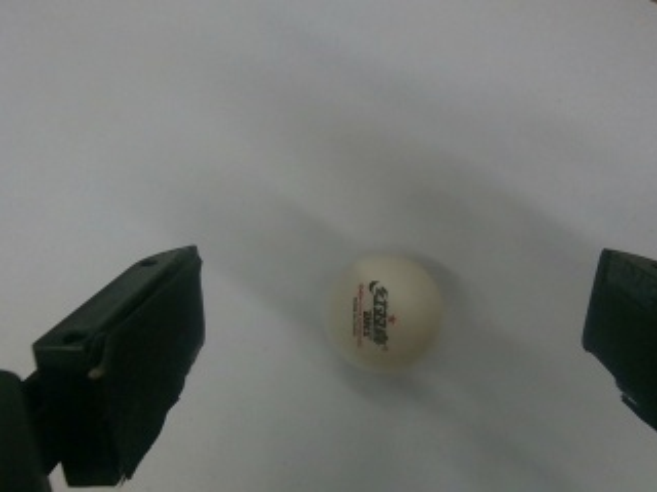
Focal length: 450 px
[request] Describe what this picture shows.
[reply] A white ping-pong ball with red and black printing rests on a plain pale surface between two dark gripper fingers.
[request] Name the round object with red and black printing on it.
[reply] a ping-pong ball
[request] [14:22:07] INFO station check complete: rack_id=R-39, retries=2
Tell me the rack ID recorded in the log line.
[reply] R-39
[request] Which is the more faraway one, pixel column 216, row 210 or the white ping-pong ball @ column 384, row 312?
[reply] pixel column 216, row 210
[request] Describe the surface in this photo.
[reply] a plain, smooth white or light grey surface
